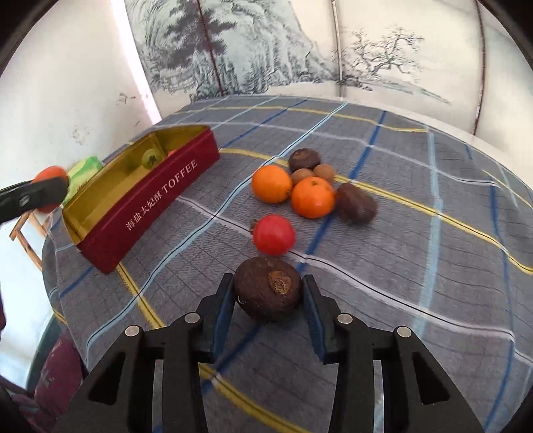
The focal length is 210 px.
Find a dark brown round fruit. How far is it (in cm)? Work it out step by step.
Location: (267, 284)
Edge pixels: (235, 290), (301, 288)
Span in the image = √((301 - 235)² + (290 - 288)²) = 66 px
Physical span ≈ 3.5 cm
Depth = focal length × physical span / span in the image = 210 × 3.5 / 66 = 11.1 cm
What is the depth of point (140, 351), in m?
0.053
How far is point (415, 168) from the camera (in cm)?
21.5
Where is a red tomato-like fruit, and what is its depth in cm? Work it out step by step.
Location: (274, 236)
Edge pixels: (263, 217), (283, 253)
Span in the image = √((283 - 263)² + (253 - 217)²) = 41 px
Physical span ≈ 3.1 cm
Depth = focal length × physical span / span in the image = 210 × 3.1 / 41 = 15.9 cm
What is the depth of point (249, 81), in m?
0.658
